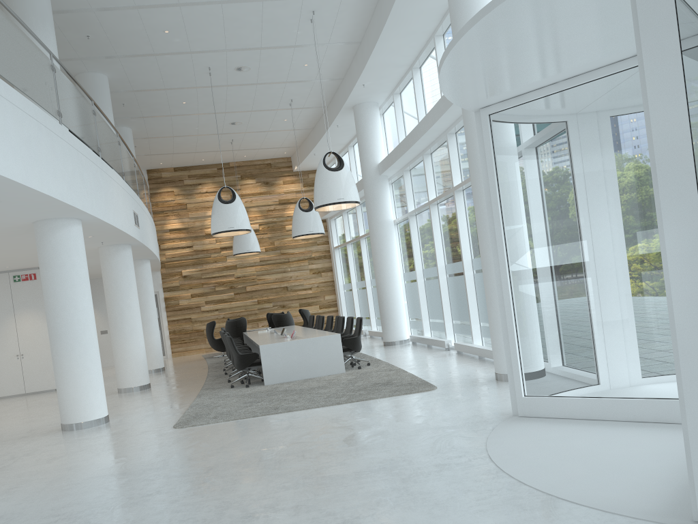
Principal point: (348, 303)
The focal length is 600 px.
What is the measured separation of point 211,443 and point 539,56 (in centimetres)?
507

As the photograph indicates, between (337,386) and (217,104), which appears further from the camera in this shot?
(217,104)

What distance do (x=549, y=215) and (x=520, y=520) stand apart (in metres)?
3.15

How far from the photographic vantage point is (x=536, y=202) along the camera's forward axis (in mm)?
5802

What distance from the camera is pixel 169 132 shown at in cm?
1738

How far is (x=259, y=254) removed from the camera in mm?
22062

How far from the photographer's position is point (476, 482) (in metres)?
4.36

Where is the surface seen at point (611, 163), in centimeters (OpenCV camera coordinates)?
(230, -123, 531)

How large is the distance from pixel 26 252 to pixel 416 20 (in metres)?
8.74

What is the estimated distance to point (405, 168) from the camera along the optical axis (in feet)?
47.3

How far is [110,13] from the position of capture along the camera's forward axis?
1029 cm

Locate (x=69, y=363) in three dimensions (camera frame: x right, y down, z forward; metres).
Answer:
(-4.07, 0.86, 8.81)

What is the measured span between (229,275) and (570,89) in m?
17.6

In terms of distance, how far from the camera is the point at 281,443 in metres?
6.32

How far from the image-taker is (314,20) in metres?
11.2

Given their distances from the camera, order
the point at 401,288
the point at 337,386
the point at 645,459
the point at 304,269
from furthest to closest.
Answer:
the point at 304,269
the point at 401,288
the point at 337,386
the point at 645,459

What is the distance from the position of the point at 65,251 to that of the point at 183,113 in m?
8.23

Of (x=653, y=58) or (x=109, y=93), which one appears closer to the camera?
(x=653, y=58)

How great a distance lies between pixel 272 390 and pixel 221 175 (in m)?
13.6

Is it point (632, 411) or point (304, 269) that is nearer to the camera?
point (632, 411)

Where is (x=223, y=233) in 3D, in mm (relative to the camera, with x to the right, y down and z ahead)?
(-2706, -1518, 13075)

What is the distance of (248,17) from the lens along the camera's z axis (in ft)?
36.3

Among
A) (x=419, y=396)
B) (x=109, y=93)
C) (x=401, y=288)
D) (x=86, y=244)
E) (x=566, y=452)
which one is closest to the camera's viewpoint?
(x=566, y=452)
